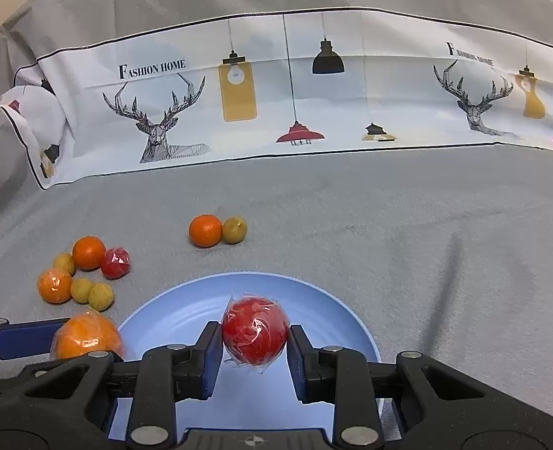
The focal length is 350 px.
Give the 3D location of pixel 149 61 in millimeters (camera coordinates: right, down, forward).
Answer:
(-232, -311, 591)

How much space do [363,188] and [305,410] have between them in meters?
0.310

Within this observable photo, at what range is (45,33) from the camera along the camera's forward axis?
20.78 inches

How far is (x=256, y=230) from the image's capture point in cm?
39.8

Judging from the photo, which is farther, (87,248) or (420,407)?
(87,248)

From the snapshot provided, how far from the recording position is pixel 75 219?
1.440 ft

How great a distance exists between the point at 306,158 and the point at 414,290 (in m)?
0.297

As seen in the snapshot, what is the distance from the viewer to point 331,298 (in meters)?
0.269

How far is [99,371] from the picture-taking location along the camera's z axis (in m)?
0.075

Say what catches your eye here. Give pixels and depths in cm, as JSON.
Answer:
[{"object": "orange", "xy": [87, 336], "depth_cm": 15.7}, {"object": "wrapped red fruit", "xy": [255, 331], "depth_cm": 13.4}]

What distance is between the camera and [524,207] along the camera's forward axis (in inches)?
15.89

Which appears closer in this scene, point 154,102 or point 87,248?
point 87,248

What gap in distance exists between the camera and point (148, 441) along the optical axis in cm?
5.2

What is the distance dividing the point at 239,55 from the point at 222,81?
0.058m

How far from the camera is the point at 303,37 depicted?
1.892 feet

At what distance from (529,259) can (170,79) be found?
0.632 meters

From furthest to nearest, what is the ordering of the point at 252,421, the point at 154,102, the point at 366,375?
the point at 154,102 > the point at 252,421 > the point at 366,375

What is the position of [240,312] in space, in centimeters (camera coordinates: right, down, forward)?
(-1.4, 3.5, 14.1)
